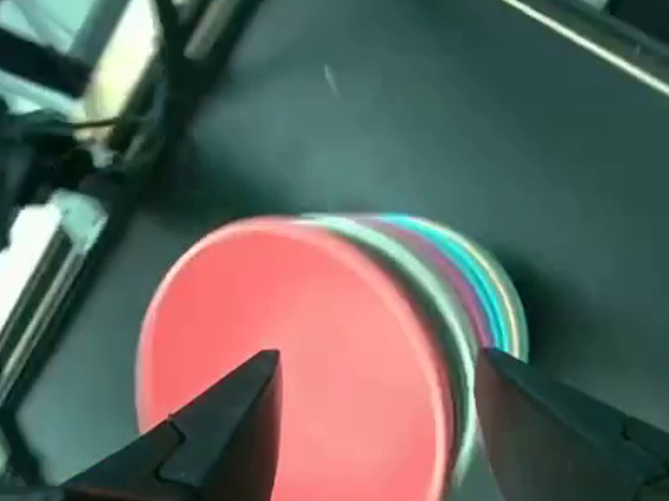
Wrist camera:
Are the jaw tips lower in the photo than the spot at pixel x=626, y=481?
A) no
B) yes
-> A
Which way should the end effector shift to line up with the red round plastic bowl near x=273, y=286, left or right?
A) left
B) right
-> A
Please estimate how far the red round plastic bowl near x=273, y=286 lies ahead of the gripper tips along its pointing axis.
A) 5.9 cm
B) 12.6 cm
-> B
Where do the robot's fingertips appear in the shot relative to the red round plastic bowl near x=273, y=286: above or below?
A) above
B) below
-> B
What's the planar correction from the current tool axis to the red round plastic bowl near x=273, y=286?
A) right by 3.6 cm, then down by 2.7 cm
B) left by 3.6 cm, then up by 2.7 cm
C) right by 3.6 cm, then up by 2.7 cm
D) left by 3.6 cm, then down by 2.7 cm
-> D
